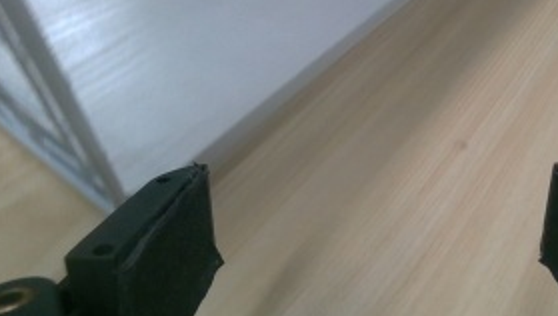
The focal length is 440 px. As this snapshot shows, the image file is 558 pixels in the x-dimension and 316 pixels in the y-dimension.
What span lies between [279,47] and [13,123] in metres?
0.113

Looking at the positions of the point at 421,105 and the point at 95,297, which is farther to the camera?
the point at 421,105

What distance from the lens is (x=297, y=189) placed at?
16.3 centimetres

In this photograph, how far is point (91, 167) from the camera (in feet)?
0.545

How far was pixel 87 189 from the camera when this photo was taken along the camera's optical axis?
164 mm

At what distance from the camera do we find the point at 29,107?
0.184 m

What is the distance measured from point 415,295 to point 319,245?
36mm

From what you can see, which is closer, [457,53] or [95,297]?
[95,297]

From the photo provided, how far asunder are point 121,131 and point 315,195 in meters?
0.080

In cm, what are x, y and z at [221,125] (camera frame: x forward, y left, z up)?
(18.1, 2.3, 1.3)

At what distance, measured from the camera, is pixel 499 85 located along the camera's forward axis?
19.7 cm

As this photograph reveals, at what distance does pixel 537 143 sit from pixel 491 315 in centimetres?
8.4

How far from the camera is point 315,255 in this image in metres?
0.147

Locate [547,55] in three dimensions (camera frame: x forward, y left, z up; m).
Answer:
(0.212, -0.141, 0.055)

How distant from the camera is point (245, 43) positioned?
8.32 inches

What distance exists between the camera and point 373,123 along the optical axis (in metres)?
0.182

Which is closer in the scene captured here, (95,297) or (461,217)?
(95,297)

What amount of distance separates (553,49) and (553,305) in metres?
0.146

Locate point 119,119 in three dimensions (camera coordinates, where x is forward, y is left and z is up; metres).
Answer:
(0.183, 0.063, 0.016)

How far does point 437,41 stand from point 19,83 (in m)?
0.191

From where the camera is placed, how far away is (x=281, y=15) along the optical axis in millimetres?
221
